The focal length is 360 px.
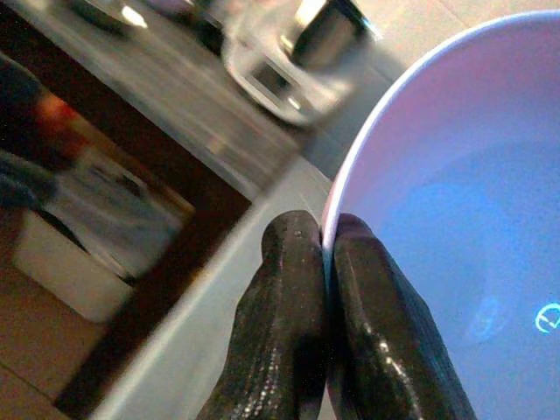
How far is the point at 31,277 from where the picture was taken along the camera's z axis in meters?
0.938

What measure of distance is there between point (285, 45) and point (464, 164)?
31.19 inches

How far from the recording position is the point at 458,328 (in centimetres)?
13.1

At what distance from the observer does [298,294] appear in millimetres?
63

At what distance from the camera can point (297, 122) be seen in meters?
0.811

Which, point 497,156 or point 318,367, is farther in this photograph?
point 497,156

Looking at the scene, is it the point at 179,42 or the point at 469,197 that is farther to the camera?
the point at 179,42

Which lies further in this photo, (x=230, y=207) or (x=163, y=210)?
(x=163, y=210)

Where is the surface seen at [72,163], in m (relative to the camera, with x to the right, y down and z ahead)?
(-0.621, -0.125, 1.050)

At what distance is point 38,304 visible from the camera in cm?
89.9

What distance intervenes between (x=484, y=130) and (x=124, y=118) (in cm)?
45.7

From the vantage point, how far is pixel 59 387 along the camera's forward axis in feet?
2.660

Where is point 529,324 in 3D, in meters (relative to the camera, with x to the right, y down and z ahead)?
(0.094, 0.045, 0.133)

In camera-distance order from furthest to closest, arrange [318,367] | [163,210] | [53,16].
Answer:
[163,210]
[53,16]
[318,367]

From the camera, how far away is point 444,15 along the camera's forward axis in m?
0.812

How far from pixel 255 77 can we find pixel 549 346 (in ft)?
2.583

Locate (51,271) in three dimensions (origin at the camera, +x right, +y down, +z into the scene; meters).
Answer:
(-0.619, 0.180, 0.949)

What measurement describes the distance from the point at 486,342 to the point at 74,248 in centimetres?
96.0

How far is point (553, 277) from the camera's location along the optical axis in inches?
5.19

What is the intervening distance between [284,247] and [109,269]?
2.975ft

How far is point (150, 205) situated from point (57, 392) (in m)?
0.505

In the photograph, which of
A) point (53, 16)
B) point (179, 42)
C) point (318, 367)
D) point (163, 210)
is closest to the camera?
point (318, 367)

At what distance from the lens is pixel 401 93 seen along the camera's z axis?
84 mm
